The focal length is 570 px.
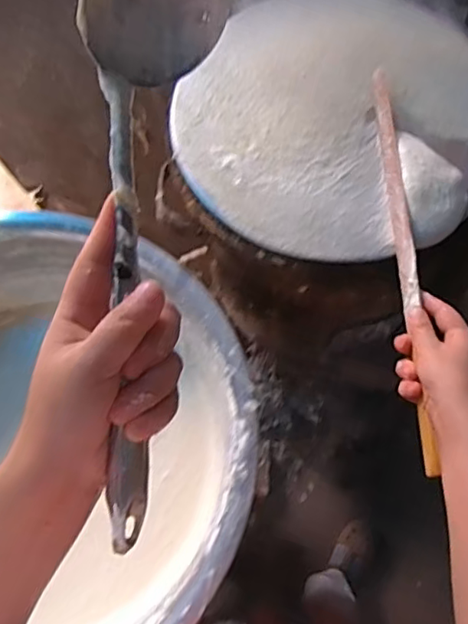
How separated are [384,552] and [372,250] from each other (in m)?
0.920

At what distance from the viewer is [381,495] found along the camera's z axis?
1.273m

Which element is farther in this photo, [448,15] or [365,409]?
[365,409]

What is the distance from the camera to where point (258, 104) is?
647 mm

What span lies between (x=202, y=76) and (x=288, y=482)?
979 millimetres

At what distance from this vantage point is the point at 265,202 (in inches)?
23.84

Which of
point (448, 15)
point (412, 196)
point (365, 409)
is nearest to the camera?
point (412, 196)

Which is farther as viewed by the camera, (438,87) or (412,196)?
(438,87)

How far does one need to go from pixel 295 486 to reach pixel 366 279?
83.3 centimetres

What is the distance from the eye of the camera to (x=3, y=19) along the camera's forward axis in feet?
2.788

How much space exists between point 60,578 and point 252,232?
49.7 centimetres

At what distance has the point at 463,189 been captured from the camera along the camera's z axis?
0.575 m

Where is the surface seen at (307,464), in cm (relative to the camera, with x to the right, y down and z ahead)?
(18.8, 36.7, 136.2)

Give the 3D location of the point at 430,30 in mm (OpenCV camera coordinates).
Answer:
(228, -323, 628)

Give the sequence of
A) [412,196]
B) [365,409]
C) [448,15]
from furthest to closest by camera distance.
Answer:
[365,409], [448,15], [412,196]

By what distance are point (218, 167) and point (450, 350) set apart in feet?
1.036

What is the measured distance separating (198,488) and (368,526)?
0.678m

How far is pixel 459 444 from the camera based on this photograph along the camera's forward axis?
16.72 inches

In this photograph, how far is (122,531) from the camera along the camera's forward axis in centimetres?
31.0

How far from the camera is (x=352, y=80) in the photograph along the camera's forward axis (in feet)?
2.066

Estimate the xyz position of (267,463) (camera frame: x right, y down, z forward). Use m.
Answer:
(0.091, 0.357, 1.345)

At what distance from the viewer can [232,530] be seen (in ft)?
2.013

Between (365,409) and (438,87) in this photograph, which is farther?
(365,409)
